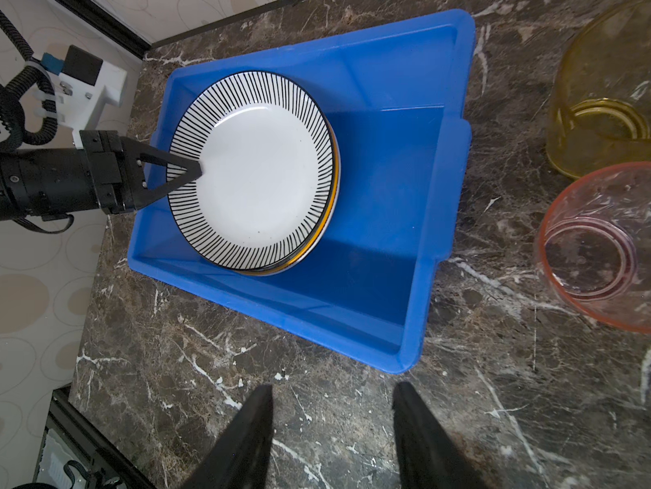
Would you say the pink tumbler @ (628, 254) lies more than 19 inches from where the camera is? No.
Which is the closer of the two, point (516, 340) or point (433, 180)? Point (433, 180).
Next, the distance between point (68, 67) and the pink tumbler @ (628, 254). 19.9 inches.
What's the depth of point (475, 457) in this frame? 9.2 inches.
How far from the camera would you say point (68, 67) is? 10.5 inches.
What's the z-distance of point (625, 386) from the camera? 7.7 inches.
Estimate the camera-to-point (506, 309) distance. 9.3 inches.
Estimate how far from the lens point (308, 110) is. 11.5 inches.
